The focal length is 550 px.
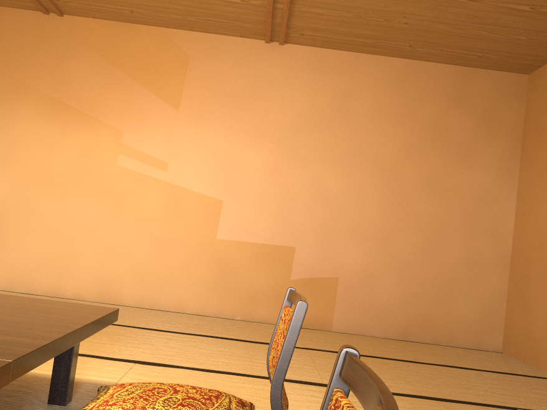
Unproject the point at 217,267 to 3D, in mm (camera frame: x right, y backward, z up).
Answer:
(-489, -4832, -546)

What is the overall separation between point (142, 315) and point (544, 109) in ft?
12.2

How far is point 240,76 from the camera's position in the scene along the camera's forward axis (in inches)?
195

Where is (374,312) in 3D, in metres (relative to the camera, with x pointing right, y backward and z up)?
(0.88, -4.85, -0.95)

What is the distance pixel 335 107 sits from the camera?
4.96 m

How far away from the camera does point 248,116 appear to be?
194 inches

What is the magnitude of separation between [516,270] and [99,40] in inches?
165

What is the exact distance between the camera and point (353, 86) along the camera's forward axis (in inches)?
196

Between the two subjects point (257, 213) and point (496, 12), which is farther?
point (257, 213)

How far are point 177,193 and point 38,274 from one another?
54.8 inches

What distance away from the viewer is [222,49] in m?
4.96

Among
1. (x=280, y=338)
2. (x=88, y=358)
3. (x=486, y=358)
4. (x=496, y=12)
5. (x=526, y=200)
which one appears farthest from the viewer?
(x=526, y=200)

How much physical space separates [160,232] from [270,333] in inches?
52.5

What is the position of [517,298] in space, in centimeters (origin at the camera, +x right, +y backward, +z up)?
(206, -471, -80)

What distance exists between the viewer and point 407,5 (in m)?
3.96

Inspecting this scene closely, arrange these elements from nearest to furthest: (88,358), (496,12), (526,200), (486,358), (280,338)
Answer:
(280,338), (88,358), (496,12), (486,358), (526,200)

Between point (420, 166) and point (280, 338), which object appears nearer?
point (280, 338)

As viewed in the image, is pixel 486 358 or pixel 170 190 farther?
pixel 170 190

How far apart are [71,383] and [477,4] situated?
11.3 ft

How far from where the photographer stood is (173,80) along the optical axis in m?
4.93

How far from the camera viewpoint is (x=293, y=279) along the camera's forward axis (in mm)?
4848

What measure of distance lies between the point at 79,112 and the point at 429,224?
326cm

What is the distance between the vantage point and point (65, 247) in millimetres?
4797
